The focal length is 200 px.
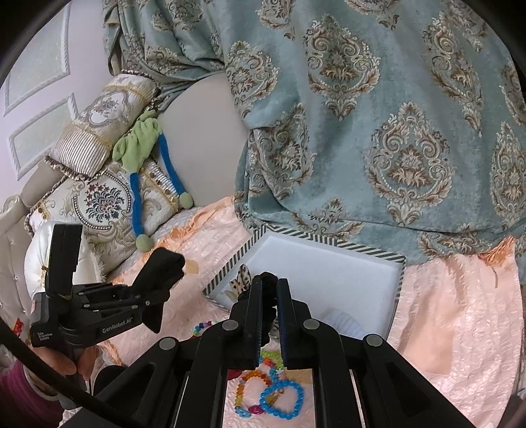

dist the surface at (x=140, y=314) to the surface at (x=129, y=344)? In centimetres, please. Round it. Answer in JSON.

{"estimate_cm": 27}

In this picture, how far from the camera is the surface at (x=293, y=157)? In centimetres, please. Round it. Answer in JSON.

{"estimate_cm": 49}

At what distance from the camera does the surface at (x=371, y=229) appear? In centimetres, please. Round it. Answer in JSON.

{"estimate_cm": 40}

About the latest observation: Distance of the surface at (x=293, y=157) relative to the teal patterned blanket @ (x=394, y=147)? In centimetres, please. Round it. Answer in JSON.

{"estimate_cm": 26}

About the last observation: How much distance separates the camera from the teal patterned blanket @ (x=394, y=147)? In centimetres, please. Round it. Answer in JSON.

{"estimate_cm": 33}

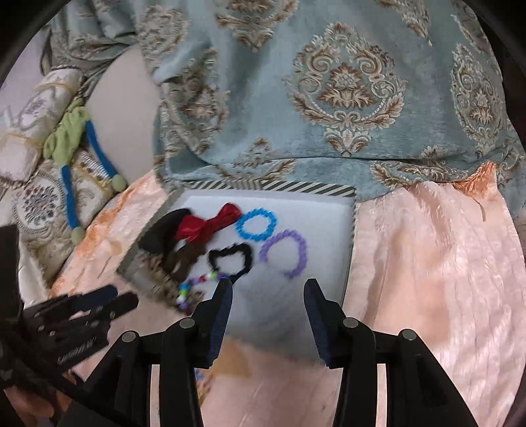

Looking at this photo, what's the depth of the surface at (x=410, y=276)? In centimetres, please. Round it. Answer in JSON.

{"estimate_cm": 18}

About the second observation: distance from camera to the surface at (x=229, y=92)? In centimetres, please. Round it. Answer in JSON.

{"estimate_cm": 31}

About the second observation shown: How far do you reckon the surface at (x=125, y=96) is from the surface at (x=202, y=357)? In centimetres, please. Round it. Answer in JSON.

{"estimate_cm": 72}

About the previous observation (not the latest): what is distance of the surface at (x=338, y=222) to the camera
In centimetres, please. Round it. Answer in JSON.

{"estimate_cm": 44}

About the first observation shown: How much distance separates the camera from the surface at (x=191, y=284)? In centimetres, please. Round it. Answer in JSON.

{"estimate_cm": 45}

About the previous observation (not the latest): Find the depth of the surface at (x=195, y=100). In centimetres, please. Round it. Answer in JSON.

{"estimate_cm": 60}

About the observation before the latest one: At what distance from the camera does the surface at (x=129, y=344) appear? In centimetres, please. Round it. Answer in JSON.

{"estimate_cm": 31}

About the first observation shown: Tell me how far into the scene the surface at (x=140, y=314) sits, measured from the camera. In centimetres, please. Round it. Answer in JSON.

{"estimate_cm": 17}

